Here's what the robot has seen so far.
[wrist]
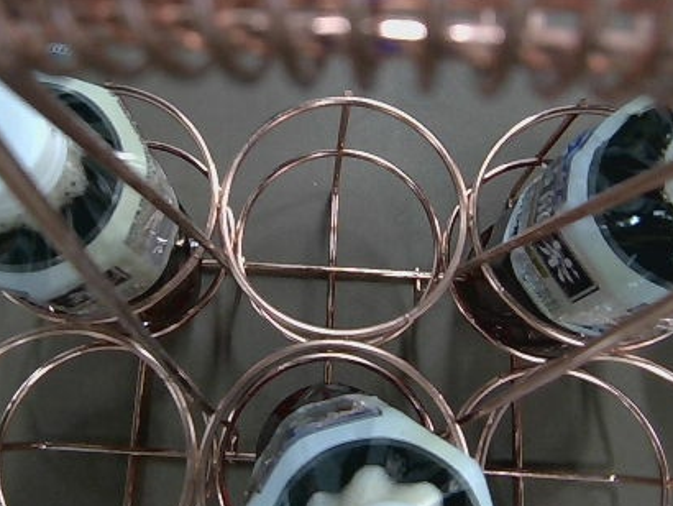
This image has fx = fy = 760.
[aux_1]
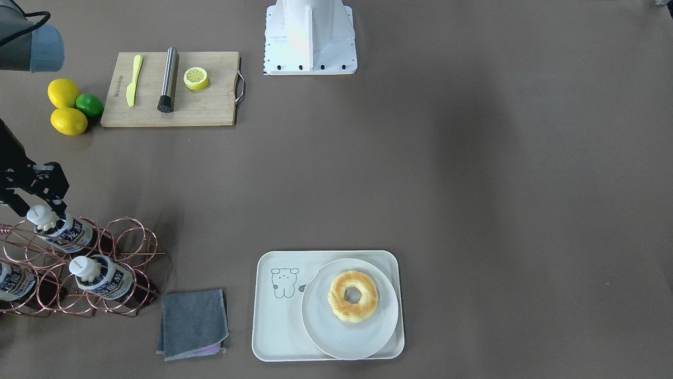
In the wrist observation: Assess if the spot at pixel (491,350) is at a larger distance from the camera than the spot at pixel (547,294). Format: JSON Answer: {"value": true}
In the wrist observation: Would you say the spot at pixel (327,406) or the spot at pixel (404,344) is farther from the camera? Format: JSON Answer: {"value": "spot at pixel (404,344)"}
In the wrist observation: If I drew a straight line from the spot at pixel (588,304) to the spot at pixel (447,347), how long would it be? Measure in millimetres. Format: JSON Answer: {"value_mm": 147}
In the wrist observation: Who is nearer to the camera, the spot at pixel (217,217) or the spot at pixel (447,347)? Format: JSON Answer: {"value": "spot at pixel (217,217)"}
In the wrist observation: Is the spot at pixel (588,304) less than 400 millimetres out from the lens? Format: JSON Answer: {"value": true}
